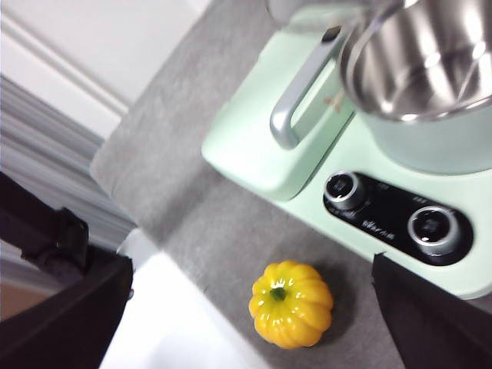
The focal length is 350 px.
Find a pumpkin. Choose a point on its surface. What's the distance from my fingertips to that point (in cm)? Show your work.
Where the fingertips would meet: pixel (254, 266), depth ~ 12.3 cm
Pumpkin: pixel (292, 304), depth ~ 31.8 cm
Forward = object depth - fingertip depth = 31.8 - 12.3 = 19.5 cm
Right of the fingertips ~ 3.6 cm
Down from the fingertips ~ 8.1 cm
Distance = sqrt(forward**2 + right**2 + down**2) = sqrt(19.5**2 + 3.6**2 + 8.1**2) = 21.4 cm
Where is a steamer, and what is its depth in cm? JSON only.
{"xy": [438, 142], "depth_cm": 25.0}
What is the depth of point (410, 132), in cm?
25.1
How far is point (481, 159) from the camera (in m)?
0.261
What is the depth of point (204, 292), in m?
0.453
